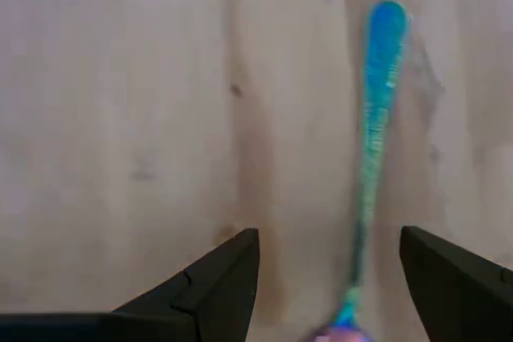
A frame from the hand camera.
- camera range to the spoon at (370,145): 0.128 m.
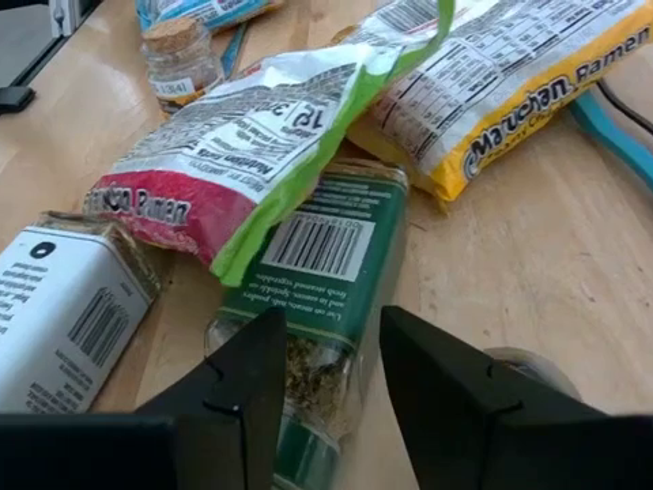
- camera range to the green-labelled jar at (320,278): 0.124 m.
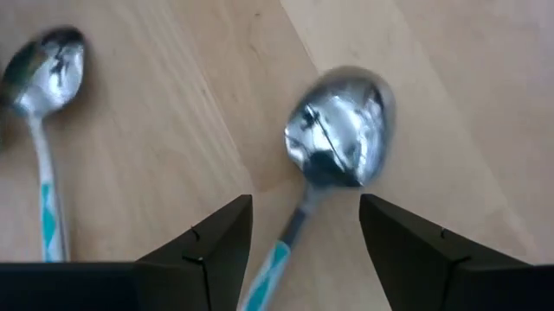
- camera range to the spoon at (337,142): 0.106 m.
